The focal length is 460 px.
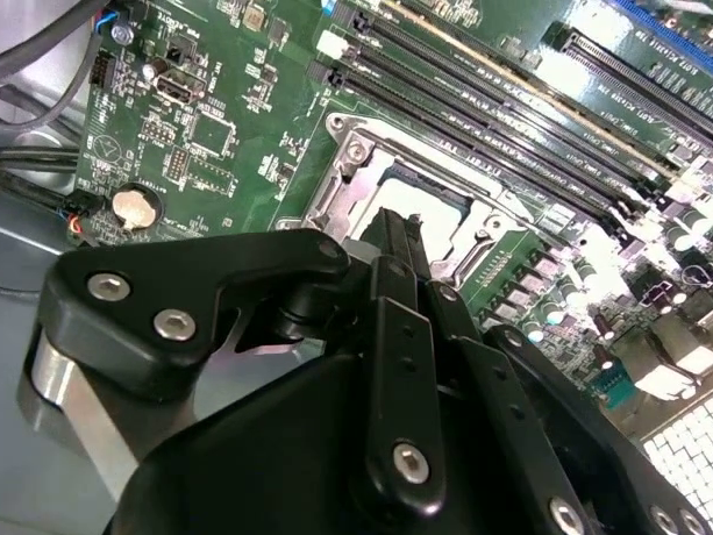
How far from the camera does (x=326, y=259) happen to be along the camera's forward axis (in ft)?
0.359

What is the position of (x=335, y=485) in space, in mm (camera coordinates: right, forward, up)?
(-3, 63, -30)

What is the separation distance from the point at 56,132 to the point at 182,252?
0.178 meters

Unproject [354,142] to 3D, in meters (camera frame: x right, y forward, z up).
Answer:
(-0.001, 0.187, 0.051)

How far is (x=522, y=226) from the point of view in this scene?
210 millimetres

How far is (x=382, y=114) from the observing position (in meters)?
0.186

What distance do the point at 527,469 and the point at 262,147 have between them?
16.5 centimetres

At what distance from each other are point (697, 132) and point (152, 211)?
22.8 cm

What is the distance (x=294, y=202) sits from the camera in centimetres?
21.1

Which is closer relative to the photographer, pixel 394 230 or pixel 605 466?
pixel 605 466

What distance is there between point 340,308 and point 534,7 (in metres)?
0.133

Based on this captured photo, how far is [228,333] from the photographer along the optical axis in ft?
0.311

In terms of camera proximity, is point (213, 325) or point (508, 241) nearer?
point (213, 325)

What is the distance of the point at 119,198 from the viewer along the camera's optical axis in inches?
8.19

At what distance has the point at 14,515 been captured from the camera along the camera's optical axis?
143mm

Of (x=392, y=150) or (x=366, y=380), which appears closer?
(x=366, y=380)

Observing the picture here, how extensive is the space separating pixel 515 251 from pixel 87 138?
20.0cm

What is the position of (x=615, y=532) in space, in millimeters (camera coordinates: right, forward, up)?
(45, 79, -46)

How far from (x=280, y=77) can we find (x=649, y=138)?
0.151 meters

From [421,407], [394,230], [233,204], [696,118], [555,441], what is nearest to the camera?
[421,407]

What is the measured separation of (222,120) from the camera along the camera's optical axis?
0.627 feet

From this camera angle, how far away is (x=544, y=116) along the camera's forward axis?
18.0cm

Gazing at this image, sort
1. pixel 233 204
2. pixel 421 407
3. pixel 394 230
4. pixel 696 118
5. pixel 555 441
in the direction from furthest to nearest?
1. pixel 233 204
2. pixel 696 118
3. pixel 394 230
4. pixel 555 441
5. pixel 421 407
